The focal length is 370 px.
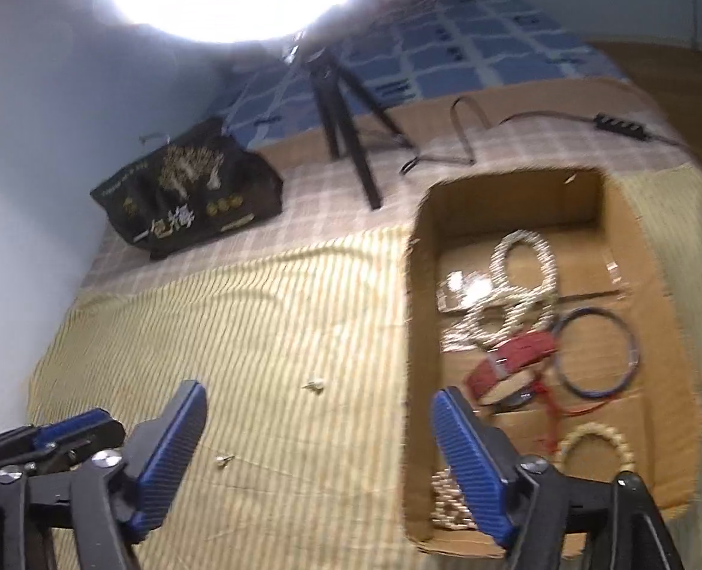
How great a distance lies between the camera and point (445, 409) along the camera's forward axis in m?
0.102

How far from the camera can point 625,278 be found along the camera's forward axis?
230 millimetres

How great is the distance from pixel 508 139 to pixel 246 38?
1.025 feet

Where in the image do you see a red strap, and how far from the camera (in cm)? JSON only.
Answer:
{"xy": [516, 356], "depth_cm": 19.2}

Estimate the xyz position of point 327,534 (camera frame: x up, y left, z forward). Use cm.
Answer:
(-17.5, 1.2, 21.6)

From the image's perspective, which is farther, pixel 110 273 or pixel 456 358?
pixel 110 273

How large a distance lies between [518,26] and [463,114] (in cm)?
51.4

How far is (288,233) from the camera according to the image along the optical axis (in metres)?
0.421

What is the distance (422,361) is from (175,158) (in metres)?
0.354

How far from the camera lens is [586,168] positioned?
0.801ft

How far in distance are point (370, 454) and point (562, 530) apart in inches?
8.13

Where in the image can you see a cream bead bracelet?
[597, 446]

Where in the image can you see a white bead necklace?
(522, 285)

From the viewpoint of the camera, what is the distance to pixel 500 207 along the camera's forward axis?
294mm

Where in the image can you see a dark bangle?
[597,350]

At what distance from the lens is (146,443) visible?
0.245 ft

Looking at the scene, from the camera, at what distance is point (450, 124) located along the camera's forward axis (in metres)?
0.447

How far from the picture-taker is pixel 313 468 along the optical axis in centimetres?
25.0

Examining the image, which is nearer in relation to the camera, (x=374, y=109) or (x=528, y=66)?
(x=374, y=109)

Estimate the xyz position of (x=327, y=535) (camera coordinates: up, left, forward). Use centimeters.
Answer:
(-17.6, 1.2, 21.6)

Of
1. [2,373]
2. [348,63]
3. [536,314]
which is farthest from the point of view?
[348,63]
